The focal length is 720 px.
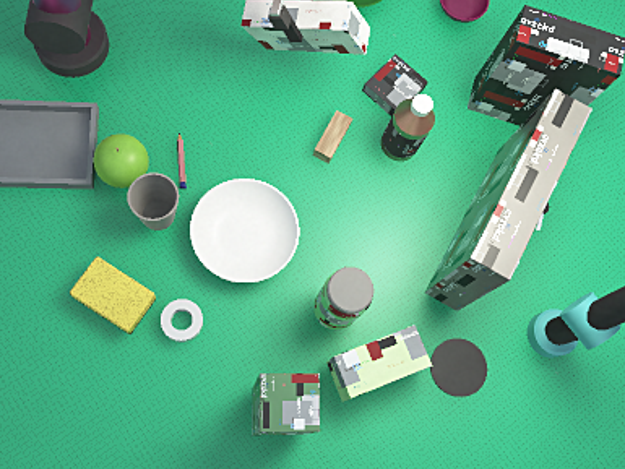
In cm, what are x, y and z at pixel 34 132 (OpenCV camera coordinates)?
(-43.3, -15.9, 111.4)

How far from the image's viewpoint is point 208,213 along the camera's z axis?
1.097 m

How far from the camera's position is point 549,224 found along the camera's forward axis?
1.179 meters

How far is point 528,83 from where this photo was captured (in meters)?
1.106

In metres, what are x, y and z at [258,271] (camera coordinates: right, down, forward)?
(-0.081, 0.057, 1.080)

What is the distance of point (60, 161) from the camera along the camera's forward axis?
1106 millimetres

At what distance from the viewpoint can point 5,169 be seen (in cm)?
109.1

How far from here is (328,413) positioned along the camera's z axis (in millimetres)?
1049

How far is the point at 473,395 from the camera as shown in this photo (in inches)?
42.65

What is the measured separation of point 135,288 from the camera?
1.034 metres

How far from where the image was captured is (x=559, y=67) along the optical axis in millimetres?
1048

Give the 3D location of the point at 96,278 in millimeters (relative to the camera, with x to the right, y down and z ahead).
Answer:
(-313, 64, 1031)
